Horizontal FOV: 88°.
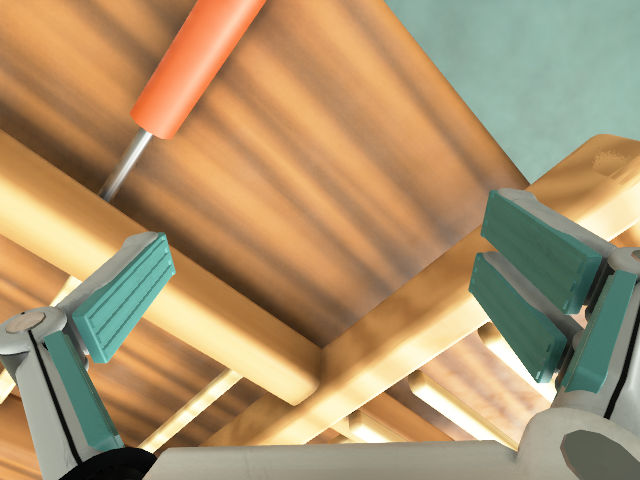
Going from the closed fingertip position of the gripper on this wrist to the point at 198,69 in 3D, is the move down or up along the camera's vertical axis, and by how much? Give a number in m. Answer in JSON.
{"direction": "up", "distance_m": 0.100}

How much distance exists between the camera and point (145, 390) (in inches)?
13.76

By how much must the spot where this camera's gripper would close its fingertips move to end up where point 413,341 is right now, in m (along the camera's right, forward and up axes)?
(0.060, 0.089, -0.064)

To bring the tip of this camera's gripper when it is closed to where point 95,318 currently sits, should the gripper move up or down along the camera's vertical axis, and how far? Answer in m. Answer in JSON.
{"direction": "down", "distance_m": 0.018}

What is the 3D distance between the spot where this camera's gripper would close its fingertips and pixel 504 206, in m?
0.065

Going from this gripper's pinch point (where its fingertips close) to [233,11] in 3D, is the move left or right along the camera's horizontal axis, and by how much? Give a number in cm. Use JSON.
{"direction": "left", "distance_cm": 4.7}

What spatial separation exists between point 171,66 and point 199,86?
1.7cm

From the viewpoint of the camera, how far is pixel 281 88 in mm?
217

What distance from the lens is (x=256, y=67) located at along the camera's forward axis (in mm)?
211

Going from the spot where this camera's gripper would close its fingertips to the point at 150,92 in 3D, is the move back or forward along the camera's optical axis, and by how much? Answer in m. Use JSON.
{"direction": "forward", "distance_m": 0.064}

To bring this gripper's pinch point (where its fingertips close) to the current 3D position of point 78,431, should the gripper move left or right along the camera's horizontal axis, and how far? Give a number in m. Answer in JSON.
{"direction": "left", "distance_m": 0.043}

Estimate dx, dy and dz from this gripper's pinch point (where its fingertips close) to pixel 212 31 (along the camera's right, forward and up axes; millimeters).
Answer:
(-60, 49, 116)

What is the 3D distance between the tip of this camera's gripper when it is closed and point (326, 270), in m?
0.153

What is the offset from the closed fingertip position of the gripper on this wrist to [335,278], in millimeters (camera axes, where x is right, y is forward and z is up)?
(12, 155, -30)

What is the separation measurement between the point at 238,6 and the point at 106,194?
0.493ft

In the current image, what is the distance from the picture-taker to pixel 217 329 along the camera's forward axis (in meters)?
0.224

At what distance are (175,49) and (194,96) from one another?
2.6 centimetres

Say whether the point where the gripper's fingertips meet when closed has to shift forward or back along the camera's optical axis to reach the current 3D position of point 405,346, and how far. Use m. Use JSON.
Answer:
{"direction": "forward", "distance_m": 0.091}

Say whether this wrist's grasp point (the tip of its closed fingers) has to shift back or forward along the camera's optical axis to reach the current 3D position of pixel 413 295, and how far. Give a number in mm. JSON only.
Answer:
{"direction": "forward", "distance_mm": 105}

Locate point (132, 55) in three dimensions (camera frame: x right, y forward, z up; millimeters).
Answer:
(-117, 207, 115)
